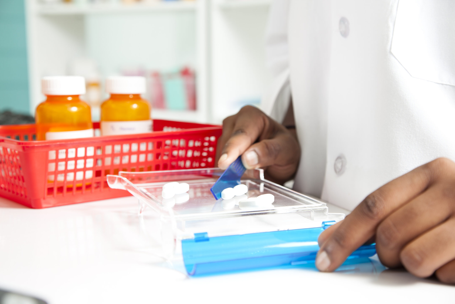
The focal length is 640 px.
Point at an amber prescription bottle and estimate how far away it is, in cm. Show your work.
Location: (63, 110)
Opposite edges: (63, 76), (63, 139)
Apparent size = 139 − 76 = 63 px
Real size ≈ 6.1 cm
Distance from the camera = focal length × real size ÷ apparent size = 640 × 6.1 ÷ 63 = 62.0 cm
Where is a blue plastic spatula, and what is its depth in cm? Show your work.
Location: (229, 178)
Opposite edges: (213, 195), (241, 163)
Apparent size = √((241 − 213)² + (195 − 163)²) = 43 px
Real size ≈ 3.9 cm
Distance from the camera = focal length × real size ÷ apparent size = 640 × 3.9 ÷ 43 = 58.0 cm
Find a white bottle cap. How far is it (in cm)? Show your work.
Location: (63, 85)
Opposite edges: (41, 85), (84, 85)
Apparent size = 84 − 41 = 43 px
Real size ≈ 4.2 cm
Distance from the camera = focal length × real size ÷ apparent size = 640 × 4.2 ÷ 43 = 62.5 cm
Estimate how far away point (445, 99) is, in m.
0.545
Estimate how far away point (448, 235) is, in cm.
43.3
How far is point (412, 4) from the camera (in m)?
0.553
